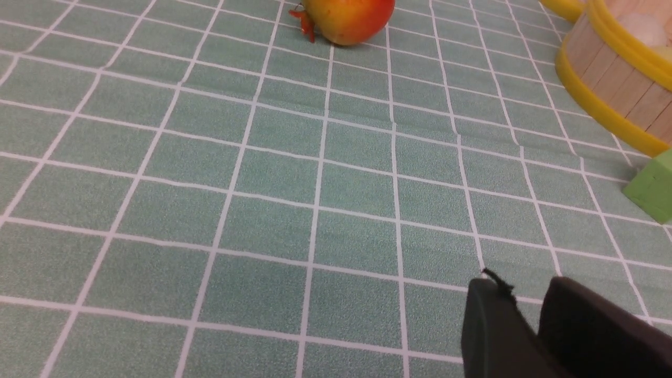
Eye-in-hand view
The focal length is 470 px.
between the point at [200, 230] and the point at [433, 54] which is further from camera The point at [433, 54]
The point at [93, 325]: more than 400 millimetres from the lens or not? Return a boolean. False
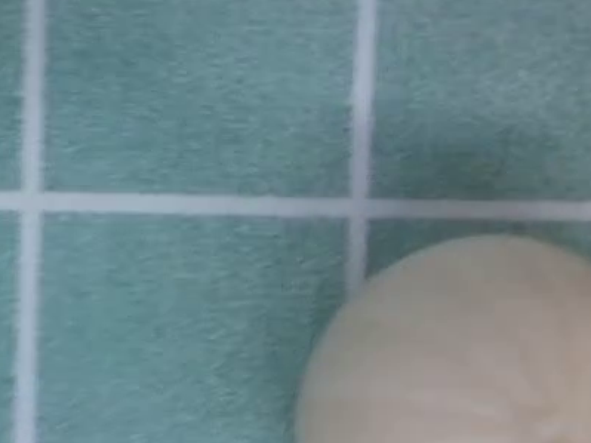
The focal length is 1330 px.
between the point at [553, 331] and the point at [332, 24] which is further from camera The point at [332, 24]
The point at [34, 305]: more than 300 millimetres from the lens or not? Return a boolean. False
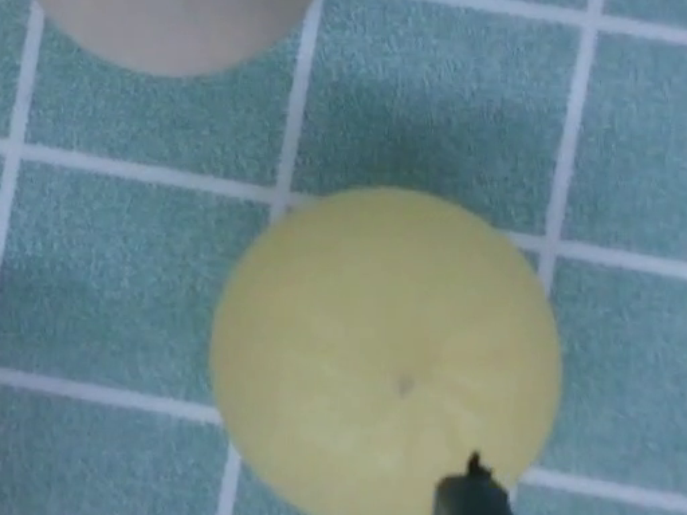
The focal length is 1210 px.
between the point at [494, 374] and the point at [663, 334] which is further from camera The point at [663, 334]
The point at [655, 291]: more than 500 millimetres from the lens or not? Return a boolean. False
